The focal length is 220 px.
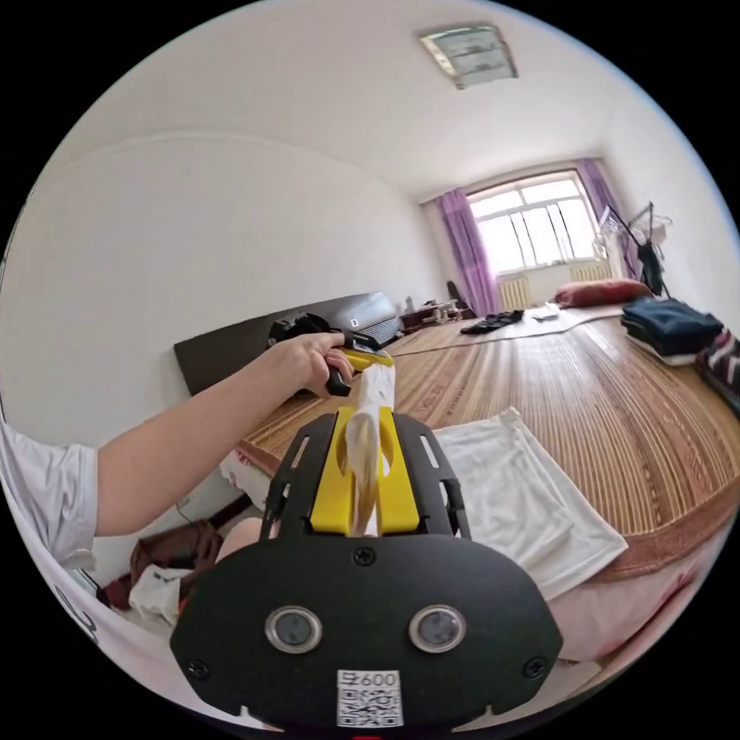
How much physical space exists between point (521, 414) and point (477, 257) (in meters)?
4.909

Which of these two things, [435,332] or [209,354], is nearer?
[209,354]

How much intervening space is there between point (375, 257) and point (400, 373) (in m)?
2.430

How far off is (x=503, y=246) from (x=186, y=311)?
5.686 meters

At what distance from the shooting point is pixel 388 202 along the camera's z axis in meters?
3.463

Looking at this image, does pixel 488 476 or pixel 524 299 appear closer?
pixel 488 476

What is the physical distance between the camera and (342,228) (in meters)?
2.583

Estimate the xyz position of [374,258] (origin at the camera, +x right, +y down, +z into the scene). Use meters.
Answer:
(0.063, -1.631, 3.013)

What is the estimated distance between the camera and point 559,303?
1.455 meters

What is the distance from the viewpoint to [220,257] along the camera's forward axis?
1.489 metres

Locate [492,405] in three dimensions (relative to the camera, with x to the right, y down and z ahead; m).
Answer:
(0.407, 0.114, 0.661)

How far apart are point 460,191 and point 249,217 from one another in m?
4.675

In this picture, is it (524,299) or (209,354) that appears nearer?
(209,354)

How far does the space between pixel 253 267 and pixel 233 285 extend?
0.272m

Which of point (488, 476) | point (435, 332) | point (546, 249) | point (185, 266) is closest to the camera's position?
point (488, 476)

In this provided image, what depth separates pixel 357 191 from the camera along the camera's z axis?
284.8 cm

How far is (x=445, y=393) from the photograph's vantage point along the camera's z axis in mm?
876

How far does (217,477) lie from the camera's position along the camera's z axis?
134.6cm

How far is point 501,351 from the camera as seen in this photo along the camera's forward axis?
3.513ft

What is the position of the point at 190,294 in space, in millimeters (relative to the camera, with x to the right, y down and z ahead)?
(-1386, -600, 1311)

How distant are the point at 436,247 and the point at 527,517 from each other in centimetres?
560.8

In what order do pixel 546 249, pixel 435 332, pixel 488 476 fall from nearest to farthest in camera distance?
pixel 488 476 < pixel 435 332 < pixel 546 249

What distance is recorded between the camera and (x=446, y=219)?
429.2cm
